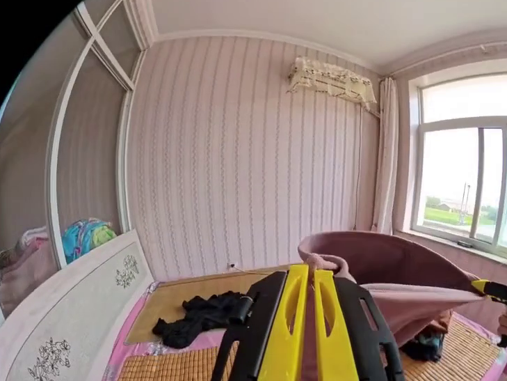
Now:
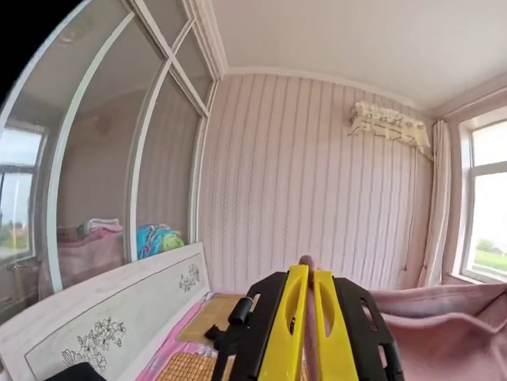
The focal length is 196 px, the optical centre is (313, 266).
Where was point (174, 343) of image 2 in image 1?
[123, 348]
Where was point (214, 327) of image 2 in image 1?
[160, 320]
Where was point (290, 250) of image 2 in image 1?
[230, 221]
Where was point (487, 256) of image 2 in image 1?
[435, 212]
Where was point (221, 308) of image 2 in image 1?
[166, 298]
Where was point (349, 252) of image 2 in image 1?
[295, 216]
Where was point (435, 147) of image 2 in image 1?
[381, 104]
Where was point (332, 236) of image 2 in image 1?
[275, 201]
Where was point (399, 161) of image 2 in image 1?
[343, 117]
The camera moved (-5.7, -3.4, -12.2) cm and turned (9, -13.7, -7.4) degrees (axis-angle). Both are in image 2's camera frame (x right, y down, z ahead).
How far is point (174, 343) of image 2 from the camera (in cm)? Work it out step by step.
Same point in image 1: (123, 348)
Lens distortion: too large to triangulate
Depth by eye ≈ 105.6 cm
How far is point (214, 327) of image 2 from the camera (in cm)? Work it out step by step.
Same point in image 1: (160, 320)
Lens distortion: too large to triangulate
Depth by eye ≈ 129.2 cm
